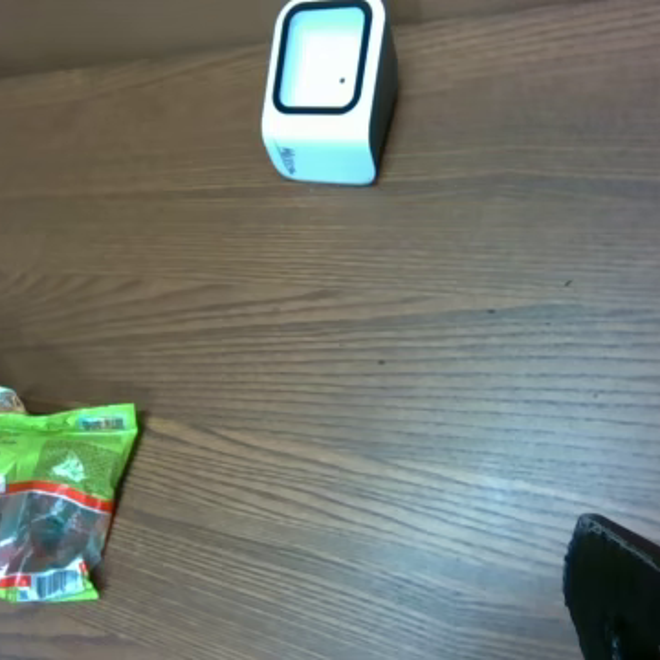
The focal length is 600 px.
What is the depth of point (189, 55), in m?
0.616
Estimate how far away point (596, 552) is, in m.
0.086
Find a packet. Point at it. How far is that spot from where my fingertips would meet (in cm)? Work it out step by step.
Where the fingertips would meet: at (273, 545), depth ≈ 9.5 cm
Packet: at (54, 455), depth ≈ 47.0 cm
Forward = object depth - fingertip depth = 47.0 - 9.5 = 37.5 cm
Right of the fingertips ≈ -17.5 cm
Down from the fingertips ≈ 6.7 cm
Straight-line distance = √(forward² + right² + down²) = √(37.5² + (-17.5)² + 6.7²) = 41.9 cm
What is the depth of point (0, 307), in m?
0.601
